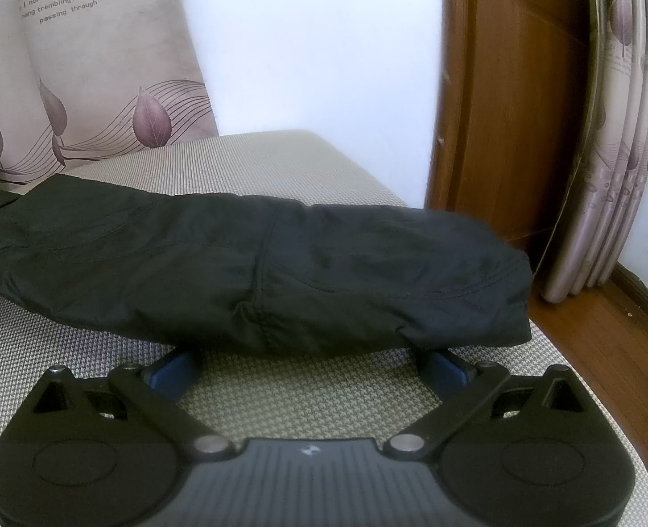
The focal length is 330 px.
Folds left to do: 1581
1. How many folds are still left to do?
There are 1581 folds left to do.
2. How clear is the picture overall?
It looks a bit hazy and soft, though the main things can still be made out.
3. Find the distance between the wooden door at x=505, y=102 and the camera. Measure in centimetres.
61.3 centimeters
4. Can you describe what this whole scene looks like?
A piece of dark fabric, possibly a garment, lies on a beige textured surface in front of a black gripper. Behind it are a white wall, brown woodwork and pale fabric with a purple leaf pattern. Some reddish-brown wood flooring shows on the right.
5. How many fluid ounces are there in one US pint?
16 US fluid ounces
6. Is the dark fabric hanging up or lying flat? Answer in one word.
Lying
